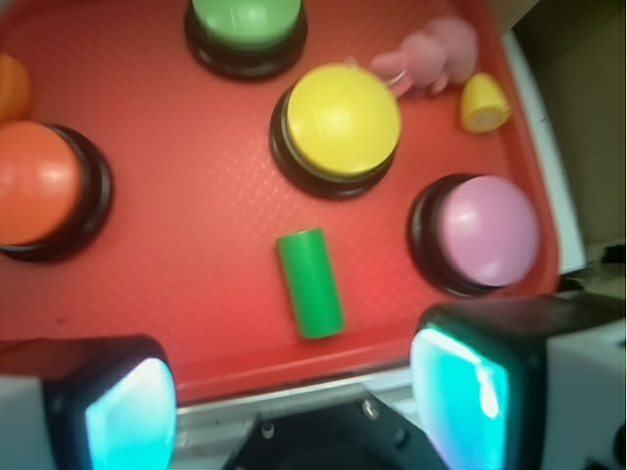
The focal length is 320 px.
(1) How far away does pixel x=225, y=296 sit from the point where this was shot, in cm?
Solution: 20.5 cm
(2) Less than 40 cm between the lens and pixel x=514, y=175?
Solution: Yes
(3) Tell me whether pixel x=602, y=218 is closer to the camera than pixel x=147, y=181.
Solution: No
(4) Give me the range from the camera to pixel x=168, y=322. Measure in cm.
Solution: 19.7 cm
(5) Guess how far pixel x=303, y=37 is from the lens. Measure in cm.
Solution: 22.6 cm
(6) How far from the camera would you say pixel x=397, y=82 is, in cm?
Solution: 22.4 cm
